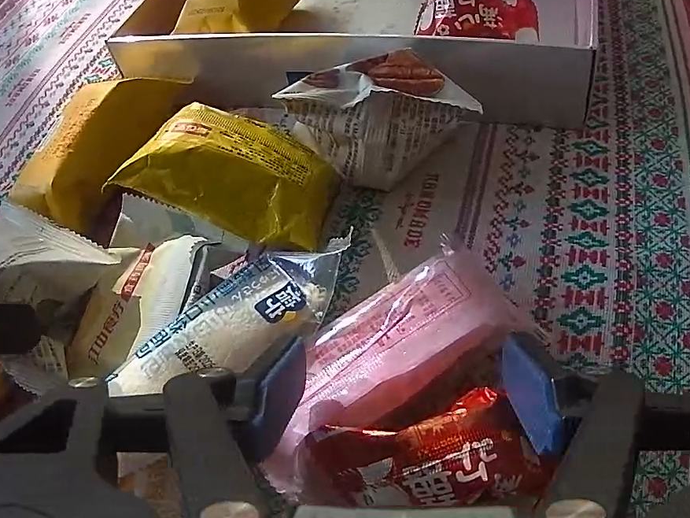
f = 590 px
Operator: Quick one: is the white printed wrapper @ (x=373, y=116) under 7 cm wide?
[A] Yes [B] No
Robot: [A]
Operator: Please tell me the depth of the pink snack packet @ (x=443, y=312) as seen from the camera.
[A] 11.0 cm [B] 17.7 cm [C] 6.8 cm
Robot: [B]
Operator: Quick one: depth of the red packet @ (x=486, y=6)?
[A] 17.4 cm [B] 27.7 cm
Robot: [B]
